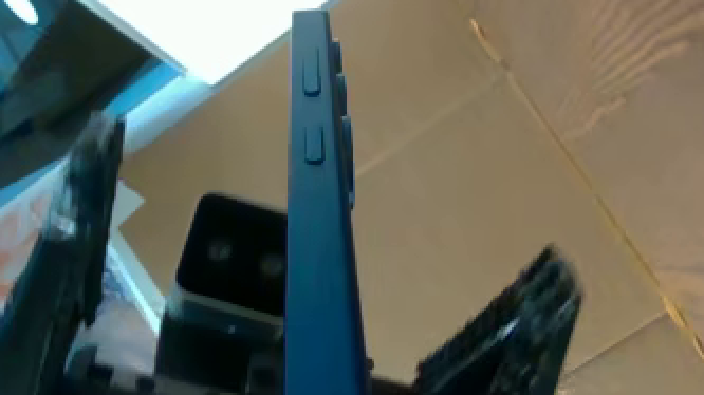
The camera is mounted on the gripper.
[INFO] the surface at (x=404, y=279) / the surface at (x=77, y=203) distance (cm): 83.9
[INFO] the surface at (x=225, y=163) / the surface at (x=197, y=96) distance (cm): 10.9
[INFO] the surface at (x=387, y=132) / the surface at (x=34, y=281) distance (cm): 85.2
